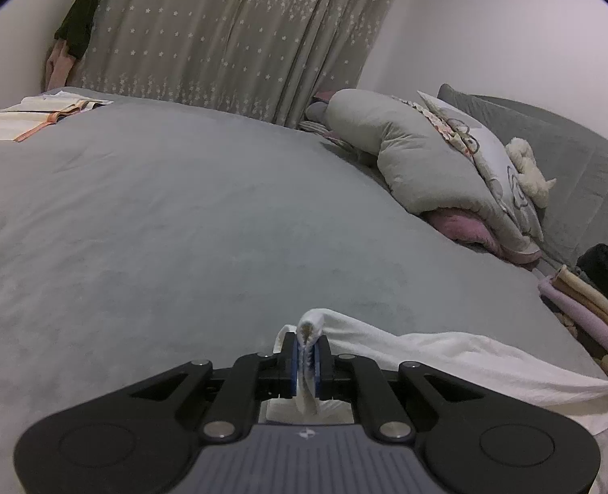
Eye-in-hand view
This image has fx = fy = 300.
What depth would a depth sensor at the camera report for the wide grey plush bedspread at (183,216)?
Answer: 0.360 meters
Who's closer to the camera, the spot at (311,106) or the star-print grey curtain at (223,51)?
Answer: the star-print grey curtain at (223,51)
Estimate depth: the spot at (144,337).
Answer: 0.191 meters
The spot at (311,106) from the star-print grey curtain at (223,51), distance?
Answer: 0.849 meters
